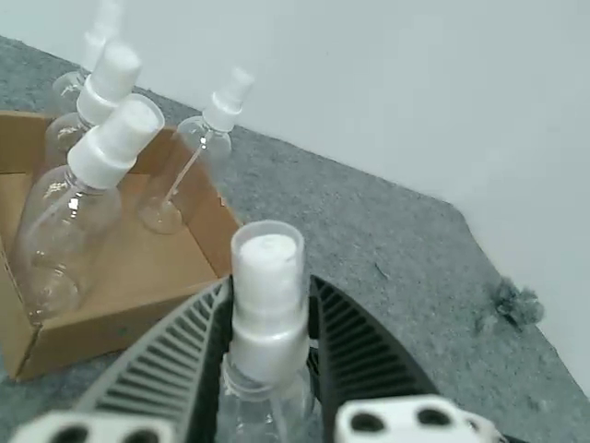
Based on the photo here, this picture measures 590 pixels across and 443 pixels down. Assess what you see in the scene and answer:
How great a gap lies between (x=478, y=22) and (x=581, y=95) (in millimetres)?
246

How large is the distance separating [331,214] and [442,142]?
0.307 meters

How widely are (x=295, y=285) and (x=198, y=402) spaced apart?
4.7 centimetres

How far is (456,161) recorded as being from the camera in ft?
2.571

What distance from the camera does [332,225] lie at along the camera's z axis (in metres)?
0.547

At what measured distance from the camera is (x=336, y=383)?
0.088 m

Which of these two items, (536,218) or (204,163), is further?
(536,218)

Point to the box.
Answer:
(119, 277)

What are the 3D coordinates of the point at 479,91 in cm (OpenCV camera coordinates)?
(29.9, -21.3, 67.2)

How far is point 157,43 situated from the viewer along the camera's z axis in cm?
50.1

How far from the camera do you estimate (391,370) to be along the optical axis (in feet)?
0.287

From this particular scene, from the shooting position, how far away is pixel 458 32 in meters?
0.582

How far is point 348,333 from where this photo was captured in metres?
0.101

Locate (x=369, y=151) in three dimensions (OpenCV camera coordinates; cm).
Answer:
(12.9, -12.4, 71.2)

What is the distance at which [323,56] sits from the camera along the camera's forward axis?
56.3 centimetres

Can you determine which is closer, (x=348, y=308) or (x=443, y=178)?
(x=348, y=308)

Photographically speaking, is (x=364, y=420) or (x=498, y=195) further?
(x=498, y=195)

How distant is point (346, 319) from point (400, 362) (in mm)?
20
